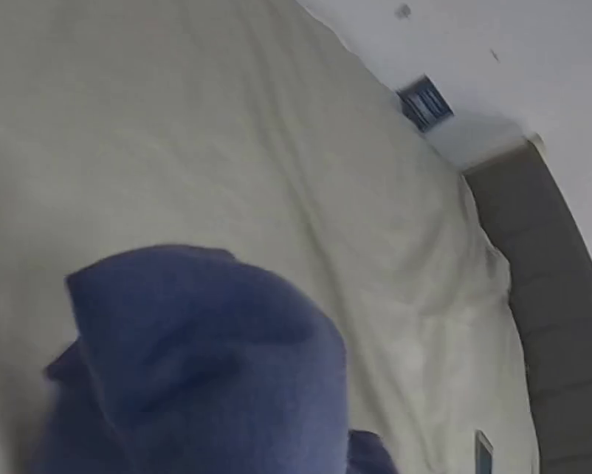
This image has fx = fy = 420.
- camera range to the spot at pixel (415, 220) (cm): 72
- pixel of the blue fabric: (207, 428)
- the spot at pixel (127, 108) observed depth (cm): 30
